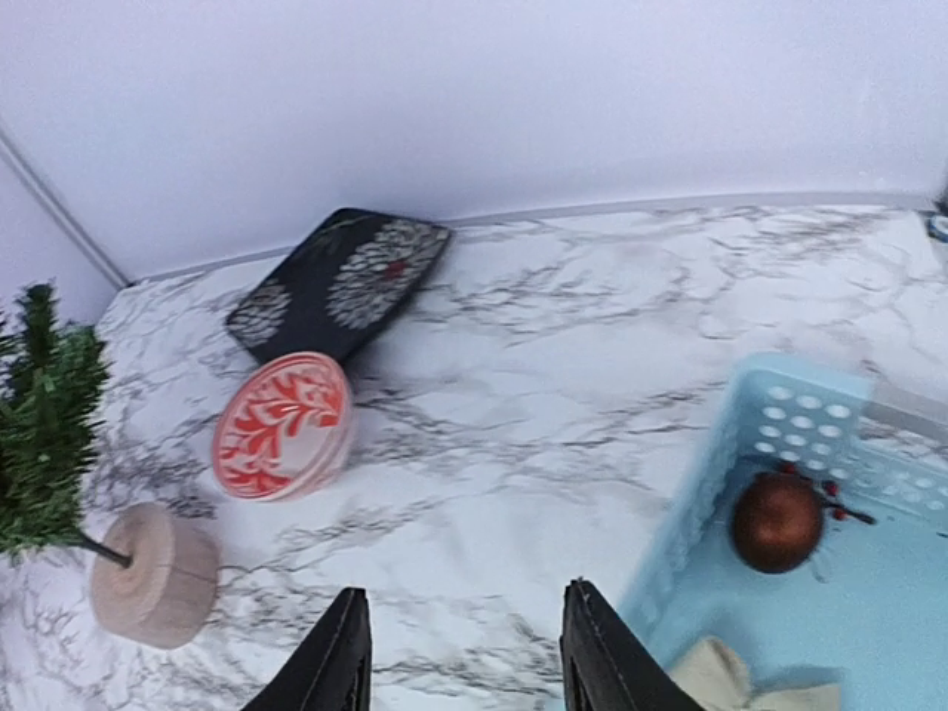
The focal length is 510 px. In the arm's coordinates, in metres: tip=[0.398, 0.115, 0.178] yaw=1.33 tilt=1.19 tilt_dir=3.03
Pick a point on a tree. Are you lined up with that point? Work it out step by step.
Tree: pixel (54, 374)
Spot straight below the gripper: (578, 670)
Gap right in the picture ~ -0.188 m
Gap up in the picture ~ 0.092 m
Picture right, in the arm's axes = (cos(yaw), sin(yaw)) = (cos(1.33), sin(1.33)) = (0.238, 0.971)
Picture up, in the arm's axes = (-sin(yaw), cos(yaw)) = (-0.971, 0.238)
Move = gap right * picture right + gap up * picture up = -0.188 * (0.238, 0.971) + 0.092 * (-0.971, 0.238) = (-0.134, -0.161) m
New position = tip + move = (0.398, 0.115) + (-0.134, -0.161) = (0.264, -0.046) m
Distance to move = sqrt((-0.134)**2 + (-0.161)**2) = 0.209 m
Lined up (within 0.02 m)? 0.209 >= 0.02, so no
